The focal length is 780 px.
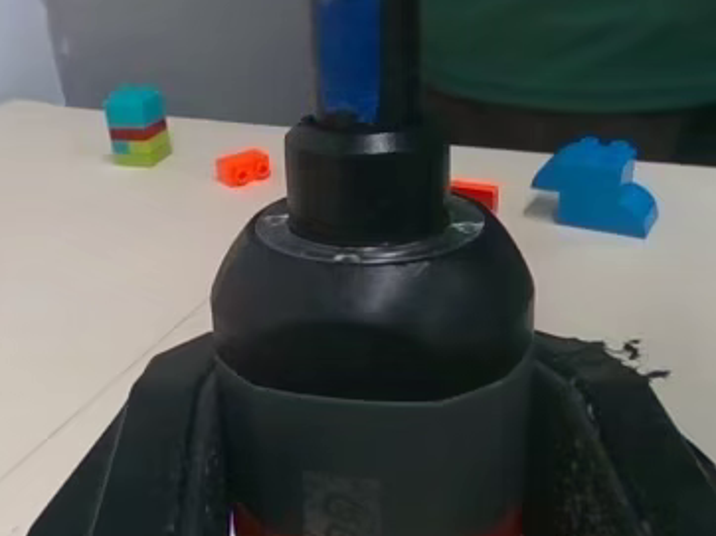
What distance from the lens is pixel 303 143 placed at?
0.245ft

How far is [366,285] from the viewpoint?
0.071m

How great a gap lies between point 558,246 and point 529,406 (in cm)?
35.6

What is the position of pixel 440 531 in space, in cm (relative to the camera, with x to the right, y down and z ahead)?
(0.8, 2.6, 7.7)

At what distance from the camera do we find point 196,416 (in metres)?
0.075

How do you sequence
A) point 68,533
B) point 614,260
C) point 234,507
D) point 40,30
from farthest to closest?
point 40,30
point 614,260
point 234,507
point 68,533

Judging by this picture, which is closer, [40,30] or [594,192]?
[594,192]

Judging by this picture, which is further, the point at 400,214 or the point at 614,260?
the point at 614,260

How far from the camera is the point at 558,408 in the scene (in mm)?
78

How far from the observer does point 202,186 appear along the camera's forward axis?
53.2cm

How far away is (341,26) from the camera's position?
2.79 inches

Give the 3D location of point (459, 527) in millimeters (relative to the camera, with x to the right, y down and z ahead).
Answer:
(10, 26, 78)

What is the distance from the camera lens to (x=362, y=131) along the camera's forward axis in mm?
73

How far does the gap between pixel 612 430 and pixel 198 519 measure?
0.122 ft

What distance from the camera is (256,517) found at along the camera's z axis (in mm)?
81

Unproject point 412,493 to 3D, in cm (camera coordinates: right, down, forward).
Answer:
(0.5, 2.1, 7.4)

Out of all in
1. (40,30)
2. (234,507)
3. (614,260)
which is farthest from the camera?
(40,30)

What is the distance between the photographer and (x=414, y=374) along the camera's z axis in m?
0.070

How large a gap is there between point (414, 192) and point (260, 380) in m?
0.023

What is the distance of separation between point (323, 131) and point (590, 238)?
380 mm

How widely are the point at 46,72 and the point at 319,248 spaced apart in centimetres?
87.3
